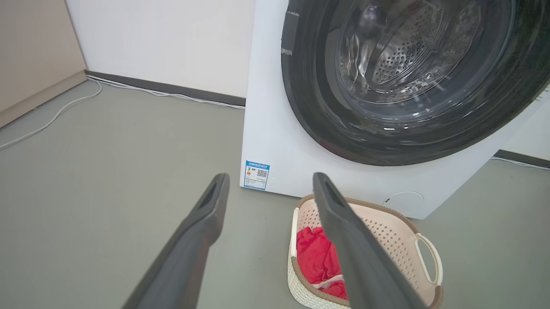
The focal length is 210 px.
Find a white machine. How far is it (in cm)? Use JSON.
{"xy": [398, 129], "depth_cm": 49.4}
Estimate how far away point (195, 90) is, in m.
1.189
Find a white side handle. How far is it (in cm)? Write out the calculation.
Position in the image: (438, 280)
Opposite edges: (421, 235), (439, 285)
Apparent size = √((439 − 421)² + (285 − 235)²) = 53 px
True size ≈ 10.8 cm
Distance from the camera = focal length × true size / apparent size = 210 × 10.8 / 53 = 42.8 cm
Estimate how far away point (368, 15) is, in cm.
39.4
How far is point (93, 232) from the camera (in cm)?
55.4
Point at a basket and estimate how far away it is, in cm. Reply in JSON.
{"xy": [396, 233], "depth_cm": 54.4}
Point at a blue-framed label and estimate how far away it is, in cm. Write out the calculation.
Position in the image: (256, 171)
Opposite edges: (245, 173), (267, 178)
Apparent size = √((267 − 245)² + (178 − 173)²) = 23 px
True size ≈ 7.3 cm
Distance from the camera = focal length × true size / apparent size = 210 × 7.3 / 23 = 66.7 cm
